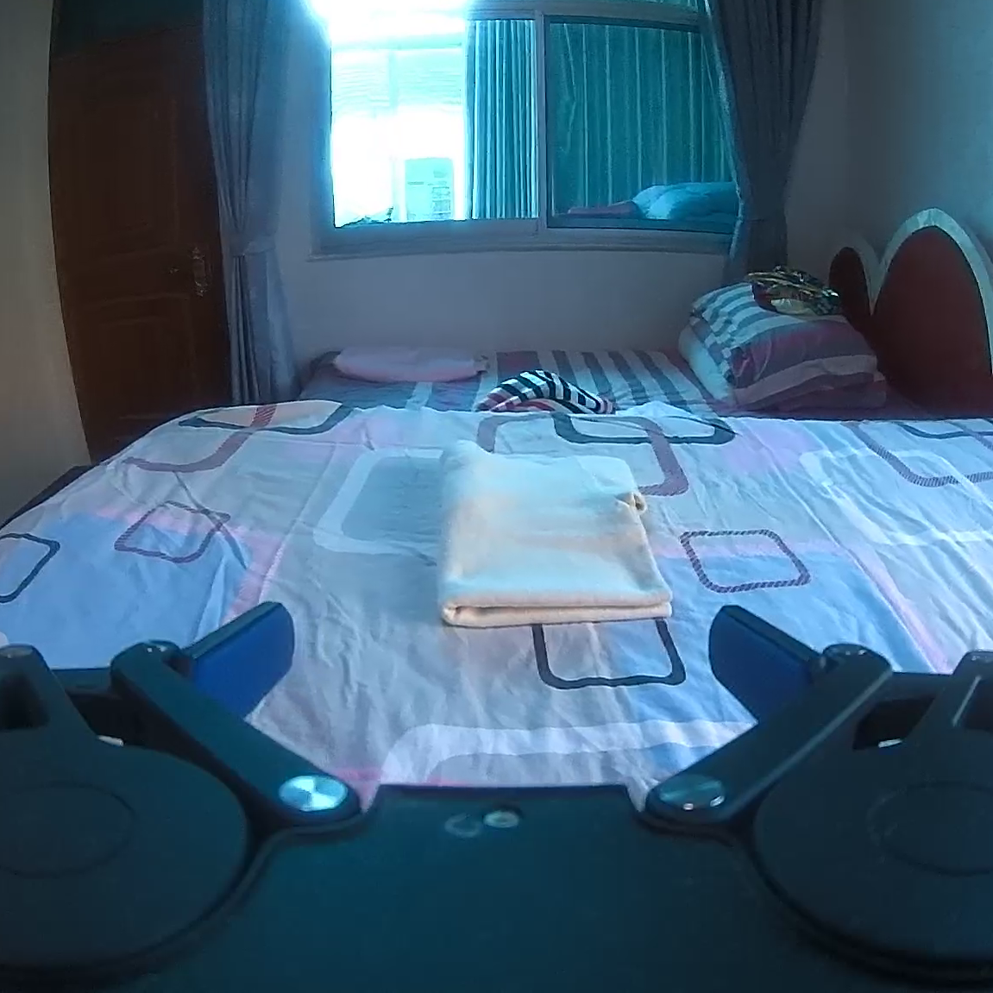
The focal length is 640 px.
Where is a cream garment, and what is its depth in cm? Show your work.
Position in the image: (551, 537)
Opposite edges: (439, 534), (648, 537)
Size in the image = √((648 - 439)² + (537 - 534)²) = 209 px
Actual size ≈ 18.3 cm
Distance = focal length × actual size / size in the image = 640 × 18.3 / 209 = 56.0 cm
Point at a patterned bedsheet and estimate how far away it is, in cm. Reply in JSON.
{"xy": [909, 493], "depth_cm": 68.0}
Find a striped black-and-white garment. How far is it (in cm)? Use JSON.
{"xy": [547, 392], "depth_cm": 139.6}
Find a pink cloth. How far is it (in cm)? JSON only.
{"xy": [405, 366], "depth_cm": 212.6}
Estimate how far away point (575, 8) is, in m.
1.979
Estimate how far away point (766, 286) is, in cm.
193.1
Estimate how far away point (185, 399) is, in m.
2.423
